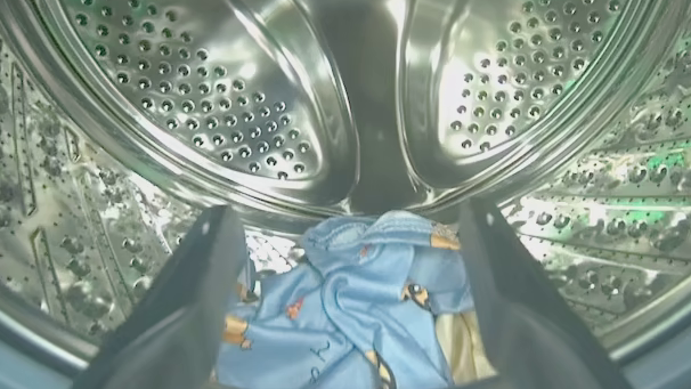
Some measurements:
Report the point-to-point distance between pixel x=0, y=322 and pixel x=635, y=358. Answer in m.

0.231 metres

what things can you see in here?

a metal drum, blue printed cloth, a bit of cream fabric, two dark gripper fingers

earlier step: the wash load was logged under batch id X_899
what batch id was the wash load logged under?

the wash load was logged under batch id X_899.

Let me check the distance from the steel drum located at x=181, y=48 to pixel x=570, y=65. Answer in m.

0.319 metres

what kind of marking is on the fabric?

small cartoon-like printed figures

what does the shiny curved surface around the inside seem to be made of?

it looks like it's made of shiny metal, probably stainless steel.

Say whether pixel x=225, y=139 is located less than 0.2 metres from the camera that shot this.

no

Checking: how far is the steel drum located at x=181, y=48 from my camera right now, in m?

0.442 metres

